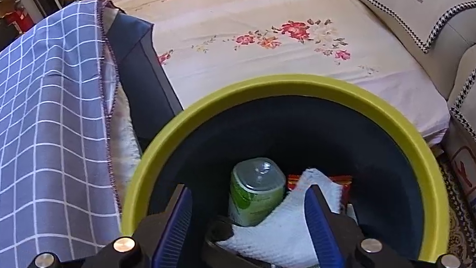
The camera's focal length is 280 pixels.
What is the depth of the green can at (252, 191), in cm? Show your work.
Physical size ≈ 5.6 cm
Endpoints: (230, 191), (283, 193)
Size in the image = √((283 - 230)² + (193 - 191)²) = 53 px
Distance = focal length · physical size / size in the image = 280 · 5.6 / 53 = 29.6 cm
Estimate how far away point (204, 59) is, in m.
1.068
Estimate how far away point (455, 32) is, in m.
0.597
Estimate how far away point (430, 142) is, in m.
0.718
